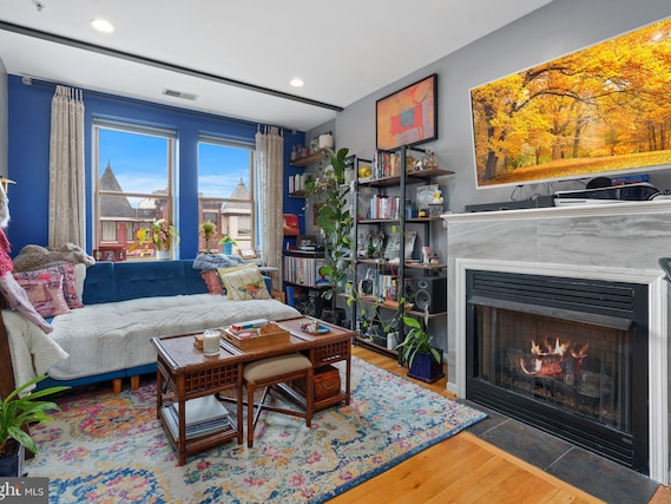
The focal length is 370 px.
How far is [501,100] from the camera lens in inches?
96.1

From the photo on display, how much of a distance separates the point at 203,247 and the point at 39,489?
3508 mm

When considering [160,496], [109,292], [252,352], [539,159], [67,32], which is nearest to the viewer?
[160,496]

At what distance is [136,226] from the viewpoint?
14.0 feet

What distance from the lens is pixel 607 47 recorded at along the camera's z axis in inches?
76.1

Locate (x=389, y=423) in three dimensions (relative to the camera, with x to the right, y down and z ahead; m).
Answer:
(0.32, 0.99, 2.12)

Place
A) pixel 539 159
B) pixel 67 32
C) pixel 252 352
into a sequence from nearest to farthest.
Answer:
1. pixel 252 352
2. pixel 539 159
3. pixel 67 32

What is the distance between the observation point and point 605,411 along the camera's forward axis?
184cm

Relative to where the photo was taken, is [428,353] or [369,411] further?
[428,353]

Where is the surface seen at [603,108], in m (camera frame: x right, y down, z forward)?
(1.50, -0.80, 2.01)

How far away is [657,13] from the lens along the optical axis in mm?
1947

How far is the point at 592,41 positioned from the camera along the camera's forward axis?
2196 millimetres

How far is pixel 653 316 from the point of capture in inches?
64.2

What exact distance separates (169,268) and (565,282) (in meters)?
3.57

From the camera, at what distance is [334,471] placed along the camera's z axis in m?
1.69

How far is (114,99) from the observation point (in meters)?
3.95

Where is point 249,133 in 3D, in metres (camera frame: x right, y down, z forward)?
(-1.12, -1.54, 4.82)

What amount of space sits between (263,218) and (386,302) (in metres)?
2.19

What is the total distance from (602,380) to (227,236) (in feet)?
13.4

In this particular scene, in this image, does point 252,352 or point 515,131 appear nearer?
point 252,352

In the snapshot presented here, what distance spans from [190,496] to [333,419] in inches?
33.9

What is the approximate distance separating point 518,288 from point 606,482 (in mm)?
989

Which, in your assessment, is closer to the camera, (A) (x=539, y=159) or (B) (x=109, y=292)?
(A) (x=539, y=159)
